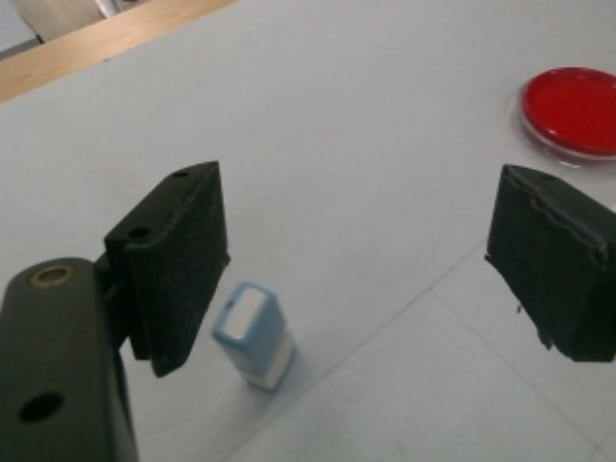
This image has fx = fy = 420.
If I'm looking through this camera, how far away is the small blue-and-white block at x=253, y=335? (in cm) No need to be exact. Number only.
14
Answer this for the image: pixel x=590, y=409 closer to the camera than the round red dish at x=588, y=110? Return a boolean.
True
Okay, how far behind pixel x=149, y=260 does pixel x=407, y=387 sit? (in cm) No need to be exact. Number only.
10
What's the range from the camera to pixel x=39, y=52? (in cm) No need to be exact. Number only.
37
